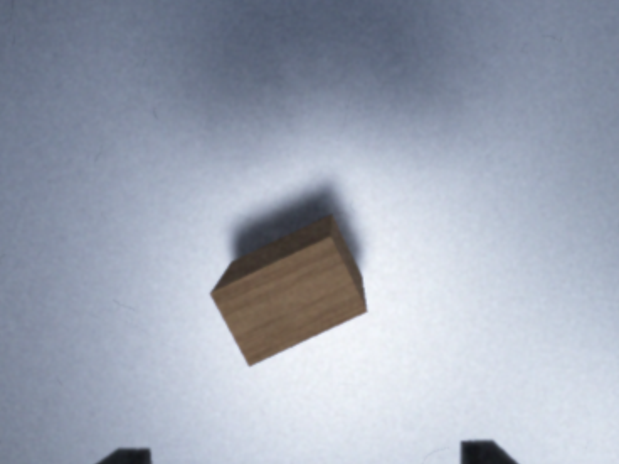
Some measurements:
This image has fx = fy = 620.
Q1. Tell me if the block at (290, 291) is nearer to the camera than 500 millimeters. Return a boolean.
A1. true

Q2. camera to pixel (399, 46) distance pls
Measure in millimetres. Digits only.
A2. 238

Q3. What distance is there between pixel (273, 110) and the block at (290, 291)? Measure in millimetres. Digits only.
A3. 76

